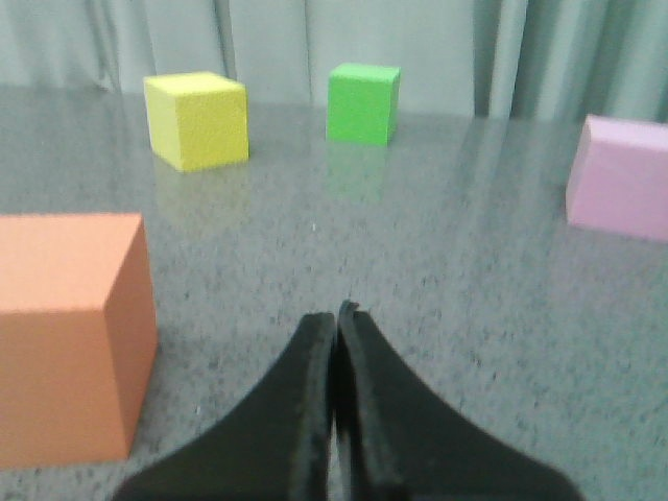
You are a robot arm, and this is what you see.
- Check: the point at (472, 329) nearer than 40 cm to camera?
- Yes.
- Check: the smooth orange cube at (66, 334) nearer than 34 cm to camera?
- Yes.
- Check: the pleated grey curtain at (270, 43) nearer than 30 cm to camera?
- No.
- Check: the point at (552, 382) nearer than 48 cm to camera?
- Yes.
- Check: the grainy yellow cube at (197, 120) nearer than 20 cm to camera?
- No.
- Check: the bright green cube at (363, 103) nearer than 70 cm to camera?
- Yes.
